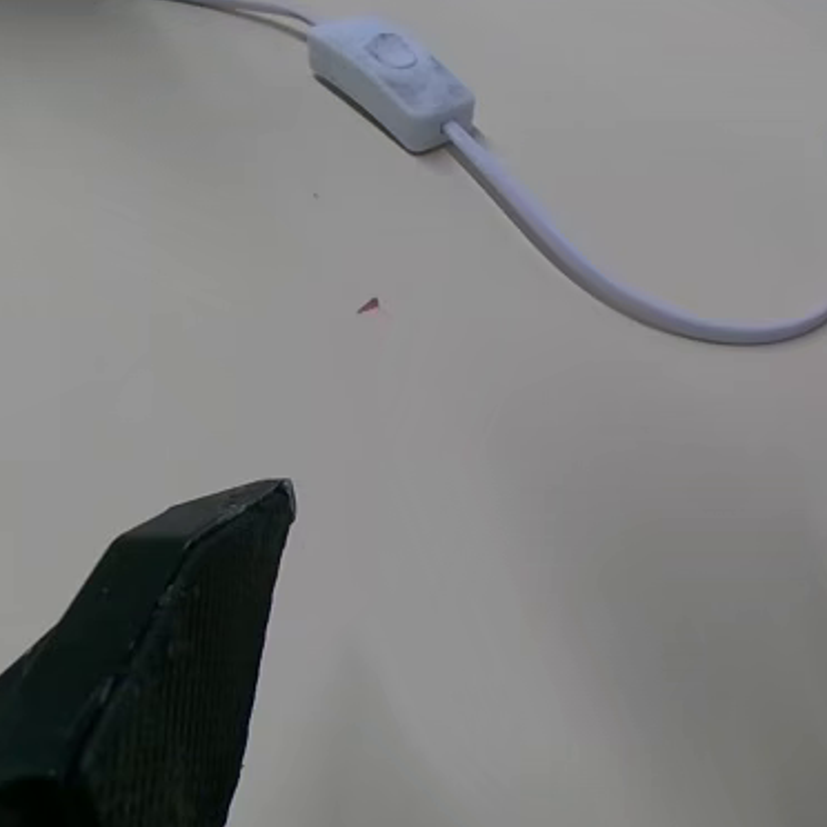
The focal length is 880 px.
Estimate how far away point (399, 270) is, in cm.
22.9
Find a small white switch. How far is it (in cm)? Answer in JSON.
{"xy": [370, 58], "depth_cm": 26.2}
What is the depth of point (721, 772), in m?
0.153
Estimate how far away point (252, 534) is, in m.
0.088
